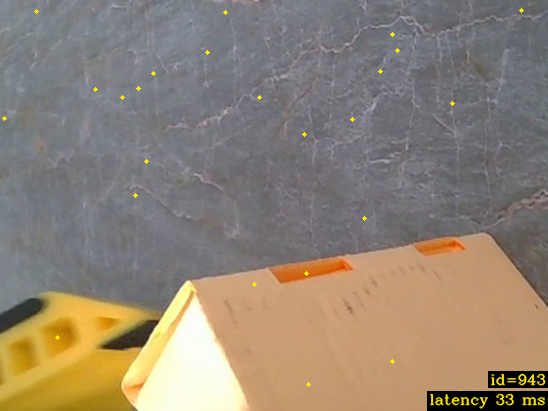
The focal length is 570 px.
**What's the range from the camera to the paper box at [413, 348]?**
111 millimeters

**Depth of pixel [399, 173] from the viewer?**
188 millimeters

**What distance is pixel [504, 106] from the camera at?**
159 millimeters

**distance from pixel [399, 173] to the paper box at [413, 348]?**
87 millimeters

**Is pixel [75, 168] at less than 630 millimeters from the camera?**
Yes

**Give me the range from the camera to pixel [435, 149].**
177 millimeters

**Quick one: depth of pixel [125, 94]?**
327 millimeters

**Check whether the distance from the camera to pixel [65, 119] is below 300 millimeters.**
No

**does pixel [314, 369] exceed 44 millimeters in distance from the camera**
Yes

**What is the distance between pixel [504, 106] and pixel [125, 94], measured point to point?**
225 millimeters

